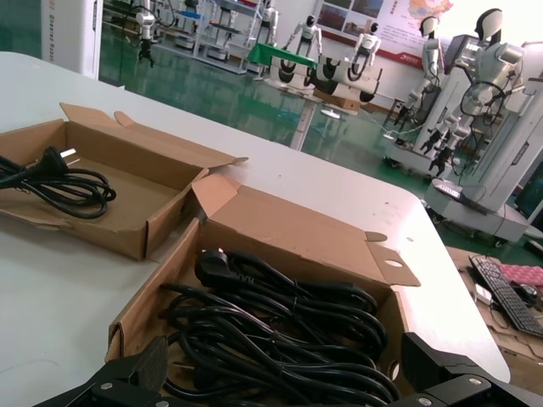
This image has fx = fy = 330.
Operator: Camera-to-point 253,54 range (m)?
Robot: ~3.931 m
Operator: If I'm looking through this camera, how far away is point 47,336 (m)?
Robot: ~0.270 m
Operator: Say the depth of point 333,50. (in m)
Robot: ~4.186 m
